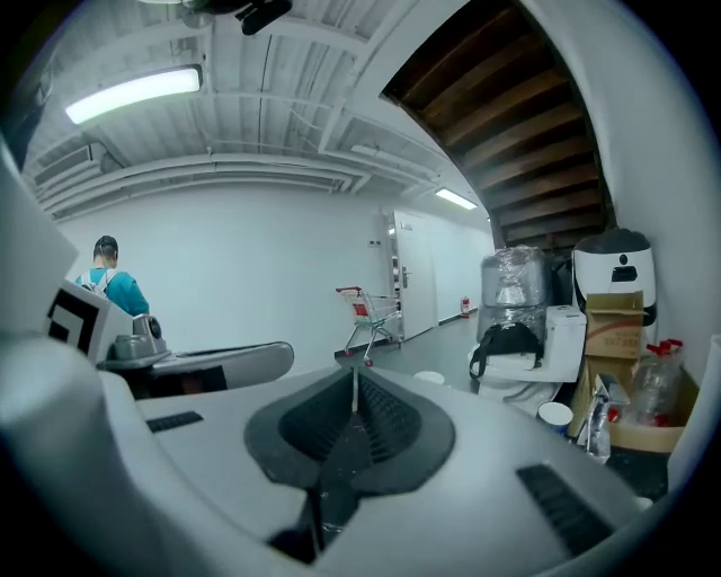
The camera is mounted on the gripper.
1. Report the point-to-point distance between pixel (464,142) and pixel (318,325). Answer in centimetres. Digits only.
240
2. distance from camera to the shopping cart at pixel (366,307), in centimetres? Digits only.
187
3. What distance separates pixel (363,212) from the camera, in centimetres? Digits only.
233
4. Compute the norm of the vector from the shopping cart at pixel (366,307) to pixel (404,193). Answer in centimetres. Digits only.
192
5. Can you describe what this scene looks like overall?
This is a wide, fisheye view of a white-walled indoor space with a beamed ceiling and bright lights. A person in a teal top is on the left, a shopping cart stands near a door, and boxes, bottles and wrapped items are piled on the right. The underside of a staircase rises above the pile.
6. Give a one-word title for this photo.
Storage
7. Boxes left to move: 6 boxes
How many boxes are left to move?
There are 6 boxes left to move.
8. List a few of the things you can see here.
Person, cart, door, stairs, cardboard boxes, plastic bottles, ceiling lights
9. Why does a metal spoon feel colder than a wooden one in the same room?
Metal conducts heat away from your hand faster than wood does.
